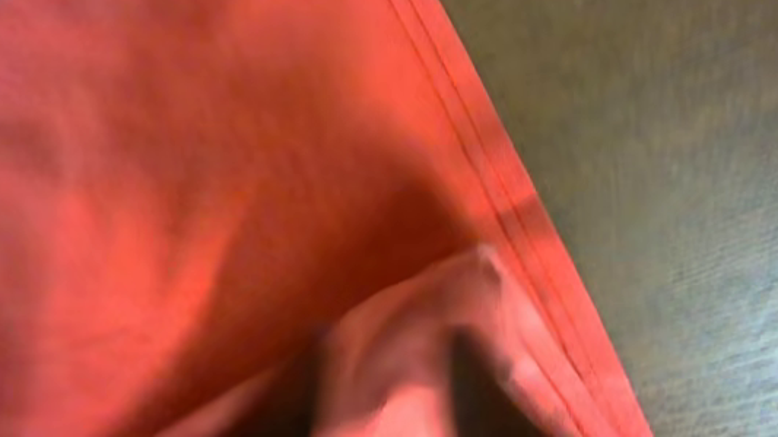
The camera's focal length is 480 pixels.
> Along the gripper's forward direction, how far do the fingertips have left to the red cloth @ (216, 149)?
10.0 centimetres ahead.
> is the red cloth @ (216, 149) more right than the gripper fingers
No.
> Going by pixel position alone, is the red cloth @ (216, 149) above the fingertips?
Yes.
